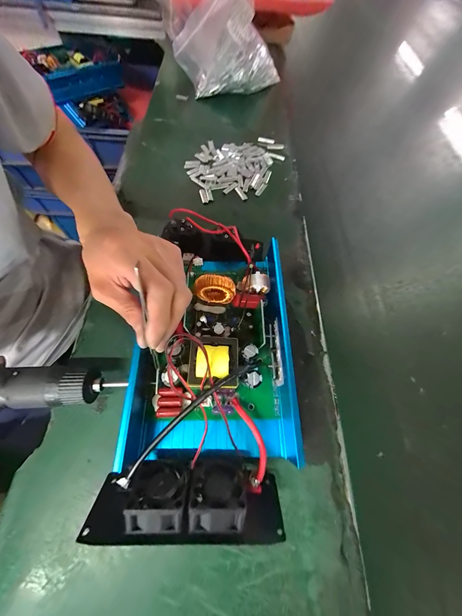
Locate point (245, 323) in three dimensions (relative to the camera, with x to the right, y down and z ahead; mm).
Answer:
(16, 17, 244)

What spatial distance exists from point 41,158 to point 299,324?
1.280 feet

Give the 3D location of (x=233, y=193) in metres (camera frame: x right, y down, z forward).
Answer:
(0.004, -0.183, 0.356)

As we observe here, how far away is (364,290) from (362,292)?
0.02m

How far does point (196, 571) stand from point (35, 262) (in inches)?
16.43

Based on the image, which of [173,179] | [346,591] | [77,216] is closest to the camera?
[346,591]

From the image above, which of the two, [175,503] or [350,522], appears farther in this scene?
[350,522]

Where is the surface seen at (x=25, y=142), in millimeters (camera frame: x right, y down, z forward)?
(-221, -178, 240)

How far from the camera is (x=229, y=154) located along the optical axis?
1.280 feet

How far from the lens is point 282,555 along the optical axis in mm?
181

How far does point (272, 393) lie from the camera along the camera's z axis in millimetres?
217

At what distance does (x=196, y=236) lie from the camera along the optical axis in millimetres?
313

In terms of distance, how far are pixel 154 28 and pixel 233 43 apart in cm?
46.4

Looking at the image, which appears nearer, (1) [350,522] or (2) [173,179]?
(1) [350,522]

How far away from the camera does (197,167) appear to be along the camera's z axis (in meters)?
0.38

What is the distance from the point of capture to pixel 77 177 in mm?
255

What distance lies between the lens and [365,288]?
1.15m

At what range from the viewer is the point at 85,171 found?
262mm

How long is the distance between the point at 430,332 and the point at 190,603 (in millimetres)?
1268

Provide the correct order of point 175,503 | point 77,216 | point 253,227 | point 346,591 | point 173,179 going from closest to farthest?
point 175,503 → point 346,591 → point 77,216 → point 253,227 → point 173,179

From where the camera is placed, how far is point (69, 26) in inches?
25.48

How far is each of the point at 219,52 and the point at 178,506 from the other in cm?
68.5
